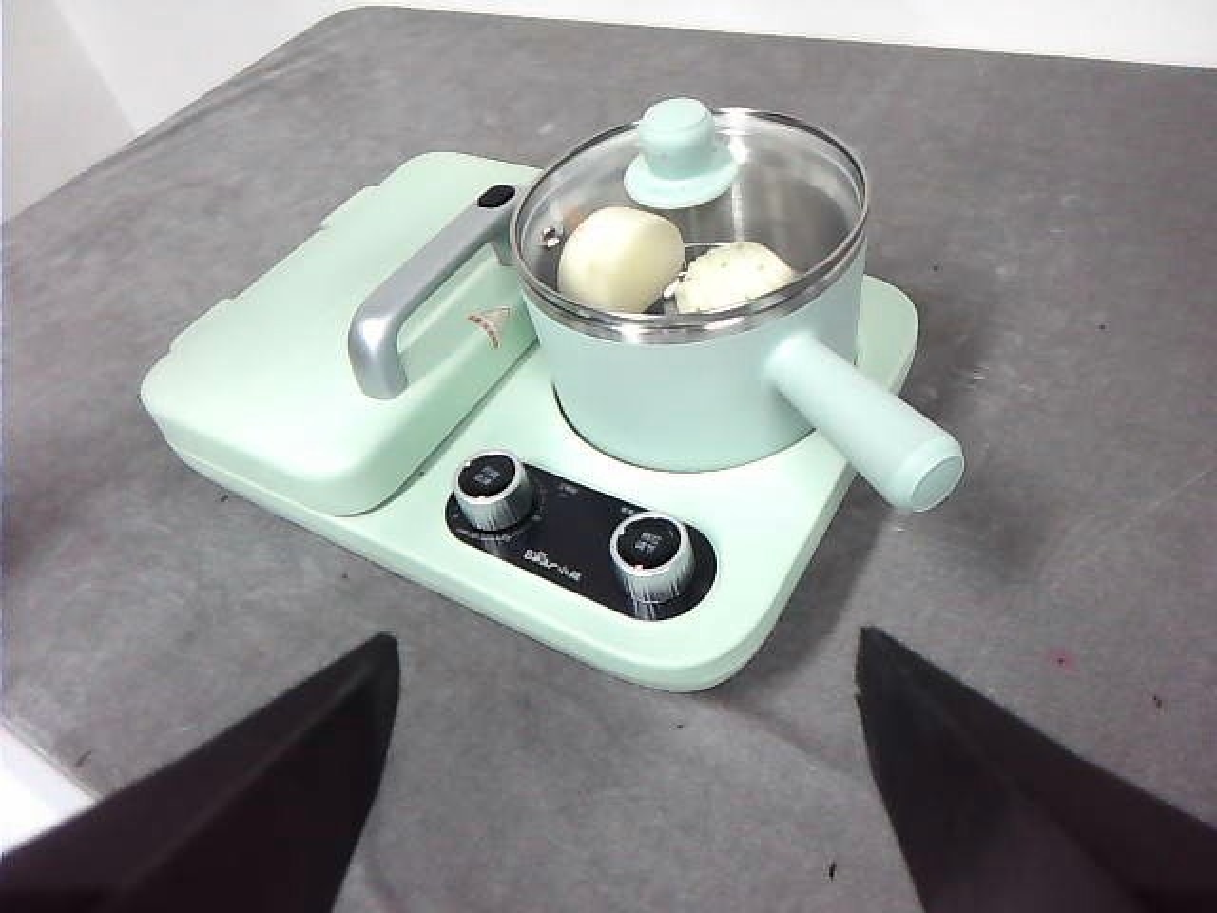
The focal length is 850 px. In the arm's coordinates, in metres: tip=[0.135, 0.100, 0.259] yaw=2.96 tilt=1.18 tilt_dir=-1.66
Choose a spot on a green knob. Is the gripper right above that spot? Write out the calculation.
Green knob: at (677, 153)
Spot straight below the gripper: below the picture
Error right in the picture ≈ 0.010 m
Error up in the picture ≈ 0.262 m
Picture right, in the arm's axes = (cos(yaw), sin(yaw)) = (cos(2.96), sin(2.96)) = (-0.984, 0.181)
Picture up, in the arm's axes = (-sin(yaw), cos(yaw)) = (-0.181, -0.984)
Move = error right · picture right + error up · picture up = 0.010 · (-0.984, 0.181) + 0.262 · (-0.181, -0.984) = (-0.057, -0.256) m
Target = tip + move = (0.135, 0.100) + (-0.057, -0.256) = (0.078, -0.156) m
Distance to move = √((-0.057)² + (-0.256)²) = 0.262 m
Lined up (within 0.02 m)? 0.262 ≥ 0.02, so no
